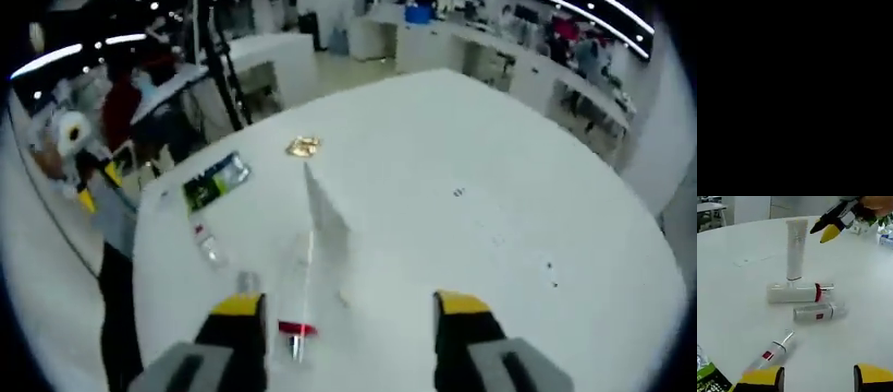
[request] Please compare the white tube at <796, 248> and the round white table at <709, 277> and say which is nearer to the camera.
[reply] The white tube.
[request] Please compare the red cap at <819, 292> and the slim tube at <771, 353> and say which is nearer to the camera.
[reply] The slim tube.
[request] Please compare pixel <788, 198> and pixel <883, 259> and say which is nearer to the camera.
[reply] Pixel <883, 259>.
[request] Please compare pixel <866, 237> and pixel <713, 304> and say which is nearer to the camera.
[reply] Pixel <713, 304>.
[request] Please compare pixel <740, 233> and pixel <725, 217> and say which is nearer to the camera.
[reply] Pixel <740, 233>.
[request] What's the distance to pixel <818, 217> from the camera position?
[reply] Roughly 143.6 centimeters.
